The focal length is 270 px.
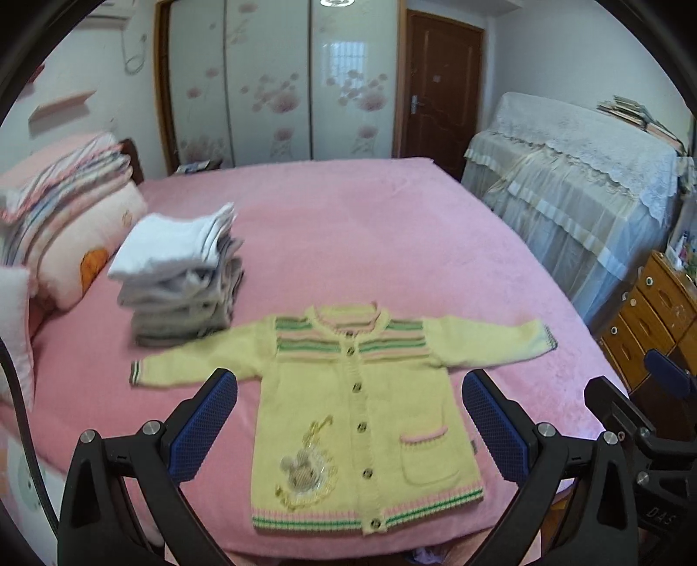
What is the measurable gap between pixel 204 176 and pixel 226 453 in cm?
163.2

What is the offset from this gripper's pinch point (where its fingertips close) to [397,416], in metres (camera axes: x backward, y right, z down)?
(-0.244, 0.077, 0.150)

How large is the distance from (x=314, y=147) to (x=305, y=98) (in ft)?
1.494

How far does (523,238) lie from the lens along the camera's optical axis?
125.3 cm

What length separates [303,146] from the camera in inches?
79.36

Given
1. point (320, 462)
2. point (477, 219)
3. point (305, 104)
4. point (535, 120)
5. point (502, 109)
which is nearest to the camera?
point (320, 462)

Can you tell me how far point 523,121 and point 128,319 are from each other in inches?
89.89

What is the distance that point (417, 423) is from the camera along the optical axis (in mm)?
365

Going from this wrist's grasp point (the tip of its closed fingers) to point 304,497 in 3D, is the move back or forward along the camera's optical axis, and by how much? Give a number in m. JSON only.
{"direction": "forward", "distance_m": 0.149}

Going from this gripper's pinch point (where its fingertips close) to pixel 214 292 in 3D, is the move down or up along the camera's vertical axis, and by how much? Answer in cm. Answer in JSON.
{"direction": "up", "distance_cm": 4.1}

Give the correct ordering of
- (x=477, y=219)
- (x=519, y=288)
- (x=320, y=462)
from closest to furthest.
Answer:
(x=320, y=462)
(x=519, y=288)
(x=477, y=219)

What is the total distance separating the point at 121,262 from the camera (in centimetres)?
36.5

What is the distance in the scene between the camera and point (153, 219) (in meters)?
0.486

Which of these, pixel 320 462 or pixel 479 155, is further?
pixel 479 155

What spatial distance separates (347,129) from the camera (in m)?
1.944

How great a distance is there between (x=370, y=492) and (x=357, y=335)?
0.919 feet

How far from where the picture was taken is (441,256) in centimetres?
69.8

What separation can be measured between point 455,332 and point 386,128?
6.860ft

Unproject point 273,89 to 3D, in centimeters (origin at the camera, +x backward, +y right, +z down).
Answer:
(-164.3, -59.7, -167.5)

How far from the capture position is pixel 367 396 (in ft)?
1.318

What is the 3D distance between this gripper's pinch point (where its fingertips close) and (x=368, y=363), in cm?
33.1

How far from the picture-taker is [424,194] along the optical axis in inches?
41.37

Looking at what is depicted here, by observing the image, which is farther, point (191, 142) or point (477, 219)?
point (191, 142)

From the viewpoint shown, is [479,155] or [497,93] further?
[497,93]

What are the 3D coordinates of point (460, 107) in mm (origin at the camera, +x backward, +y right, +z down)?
(-2266, 1275, -2117)

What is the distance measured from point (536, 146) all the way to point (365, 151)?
4.660 ft

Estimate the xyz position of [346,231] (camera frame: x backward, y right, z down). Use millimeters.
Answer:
(-799, -4, -196)
